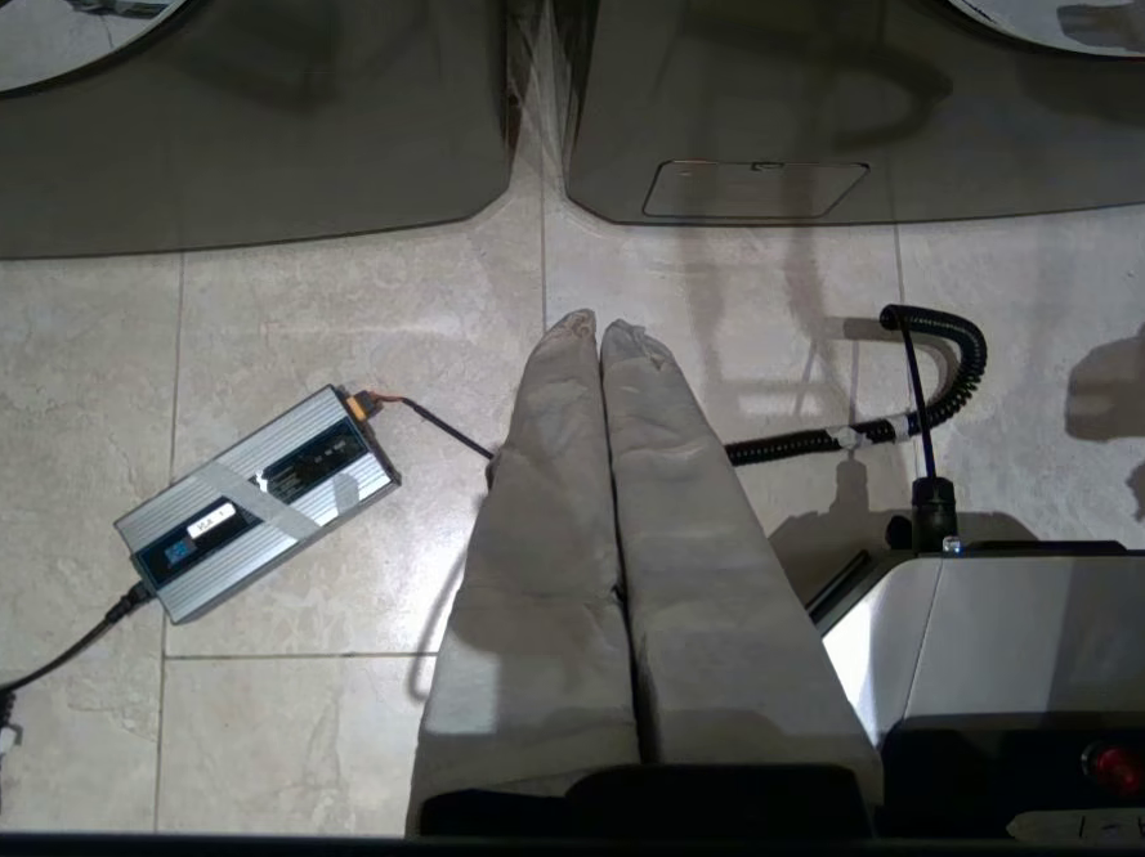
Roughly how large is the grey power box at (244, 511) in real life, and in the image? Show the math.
Actual size ≈ 21.8 cm
Edge pixels: (143, 577), (369, 431)
Size in pixels = √((369 − 143)² + (577 − 431)²) = 269 px
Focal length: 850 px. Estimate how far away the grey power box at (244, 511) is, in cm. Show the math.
Distance = focal length × actual size ÷ size in pixels = 850 × 21.8 ÷ 269 = 68.9 cm
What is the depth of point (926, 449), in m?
0.74
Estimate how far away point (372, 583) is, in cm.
73.3
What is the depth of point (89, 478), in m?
0.75
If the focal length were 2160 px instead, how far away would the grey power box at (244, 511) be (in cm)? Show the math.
Distance = focal length × actual size ÷ size in pixels = 2160 × 21.8 ÷ 269 = 175.0 cm
